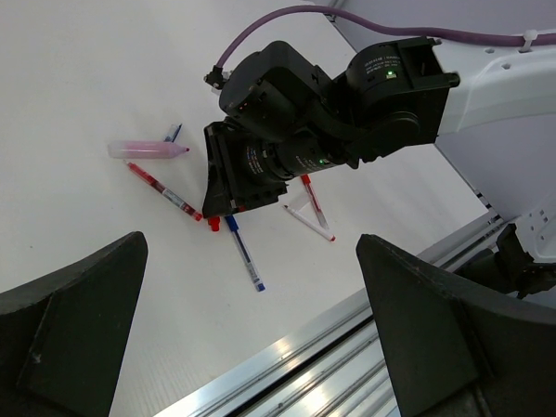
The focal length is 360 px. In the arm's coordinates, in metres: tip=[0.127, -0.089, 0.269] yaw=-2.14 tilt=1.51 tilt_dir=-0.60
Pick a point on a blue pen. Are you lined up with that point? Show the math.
Blue pen: pixel (233, 226)
Spot straight below the gripper: (149, 369)
Gap right in the picture ≈ 0.073 m
Gap up in the picture ≈ 0.176 m
Picture right, in the arm's axes = (cos(yaw), sin(yaw)) = (cos(-2.14), sin(-2.14)) = (-0.539, -0.842)
Picture up, in the arm's axes = (-sin(yaw), cos(yaw)) = (0.842, -0.539)
Move = gap right × picture right + gap up × picture up = 0.073 × (-0.539, -0.842) + 0.176 × (0.842, -0.539) = (0.109, -0.156) m
Target = tip + move = (0.127, -0.089) + (0.109, -0.156) = (0.236, -0.245) m
Length of the move = √(0.109² + (-0.156)²) = 0.190 m
Lined up (within 0.02 m)? 0.190 ≥ 0.02, so no
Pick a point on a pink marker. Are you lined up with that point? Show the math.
Pink marker: pixel (120, 149)
Spot straight below the gripper: (149, 369)
Gap right in the picture ≈ -0.085 m
Gap up in the picture ≈ 0.250 m
Picture right, in the arm's axes = (cos(yaw), sin(yaw)) = (cos(-2.14), sin(-2.14)) = (-0.539, -0.842)
Picture up, in the arm's axes = (-sin(yaw), cos(yaw)) = (0.842, -0.539)
Move = gap right × picture right + gap up × picture up = -0.085 × (-0.539, -0.842) + 0.250 × (0.842, -0.539) = (0.256, -0.063) m
Target = tip + move = (0.127, -0.089) + (0.256, -0.063) = (0.383, -0.152) m
Length of the move = √(0.256² + (-0.063)²) = 0.264 m
Lined up (within 0.02 m)? 0.264 ≥ 0.02, so no
